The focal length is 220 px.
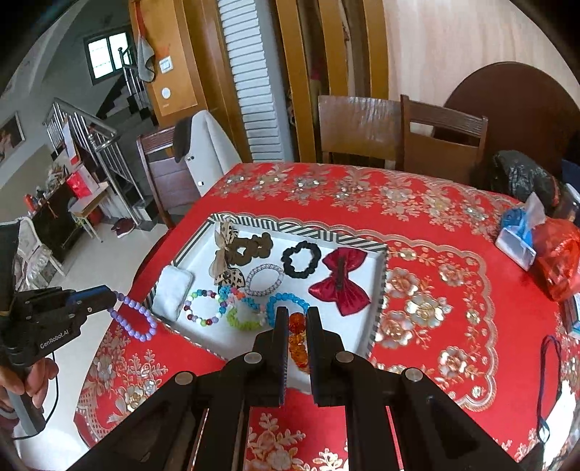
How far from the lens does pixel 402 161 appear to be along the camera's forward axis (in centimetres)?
76.7

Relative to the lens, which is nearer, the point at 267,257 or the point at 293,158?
the point at 267,257

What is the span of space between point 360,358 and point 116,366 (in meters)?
0.398

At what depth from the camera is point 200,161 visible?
31.82 inches

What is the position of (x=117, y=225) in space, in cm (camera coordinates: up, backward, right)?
(36.5, -195.6, -199.3)

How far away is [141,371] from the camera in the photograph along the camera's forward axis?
0.832 feet

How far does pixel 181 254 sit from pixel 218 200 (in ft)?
0.678

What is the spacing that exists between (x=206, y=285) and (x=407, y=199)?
1.444 ft

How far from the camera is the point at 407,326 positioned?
0.860 ft

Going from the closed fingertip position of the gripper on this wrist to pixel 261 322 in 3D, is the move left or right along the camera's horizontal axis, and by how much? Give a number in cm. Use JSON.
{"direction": "left", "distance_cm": 4.3}

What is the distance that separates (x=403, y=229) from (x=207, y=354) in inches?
15.27

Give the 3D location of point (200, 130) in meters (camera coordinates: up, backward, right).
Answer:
(0.493, -0.720, -0.359)

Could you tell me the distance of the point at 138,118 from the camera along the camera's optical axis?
86.51 inches

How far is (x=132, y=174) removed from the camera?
1.683 m

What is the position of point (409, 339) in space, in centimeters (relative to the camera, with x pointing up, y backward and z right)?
(-10.8, -25.0, 15.3)

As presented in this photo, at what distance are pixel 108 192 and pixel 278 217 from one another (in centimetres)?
249.0

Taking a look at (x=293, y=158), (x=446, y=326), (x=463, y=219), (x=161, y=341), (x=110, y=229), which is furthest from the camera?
(x=110, y=229)

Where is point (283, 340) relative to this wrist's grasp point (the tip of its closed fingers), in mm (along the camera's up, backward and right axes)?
(1, 38, -5)

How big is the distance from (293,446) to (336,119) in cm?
102.7

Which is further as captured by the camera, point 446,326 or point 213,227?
point 213,227

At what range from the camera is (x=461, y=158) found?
64.9 cm

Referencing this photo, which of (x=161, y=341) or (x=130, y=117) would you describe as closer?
(x=161, y=341)

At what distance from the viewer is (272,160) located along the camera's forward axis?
111.8cm

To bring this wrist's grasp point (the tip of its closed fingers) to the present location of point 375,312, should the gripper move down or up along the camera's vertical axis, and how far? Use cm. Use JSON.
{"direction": "down", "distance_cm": 3.4}

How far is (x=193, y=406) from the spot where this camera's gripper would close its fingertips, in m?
0.081

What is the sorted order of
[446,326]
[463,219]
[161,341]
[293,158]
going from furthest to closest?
[293,158]
[463,219]
[161,341]
[446,326]

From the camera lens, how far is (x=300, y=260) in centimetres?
35.5
